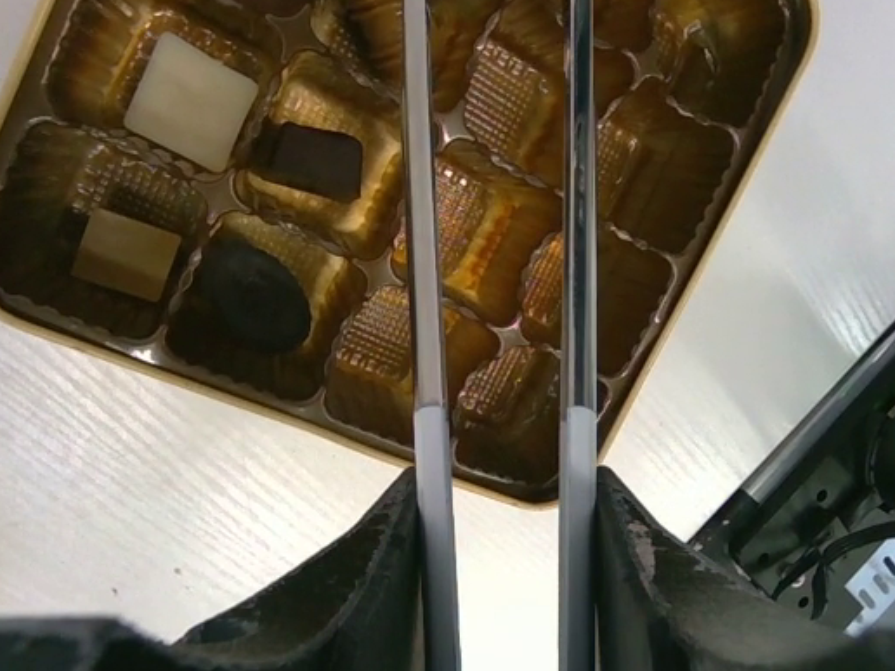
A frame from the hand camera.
Can u tell how long the dark square at <309, 160> is
(in cm) Format: JSON
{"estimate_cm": 2.8}
What does the dark square at <309, 160> measure across (cm)? Format: JSON
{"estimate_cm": 1.7}
How far does the camera sit from the white square at <189, 97> (cm)? Format: JSON
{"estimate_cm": 19.6}
Can you measure the dark square at <309, 160> to the white square at <189, 97> (cm)? Format: JSON
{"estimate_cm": 3.4}
At what distance from the camera does the dark square at <309, 160> appear (cm)? Format: JSON
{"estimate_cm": 20.4}
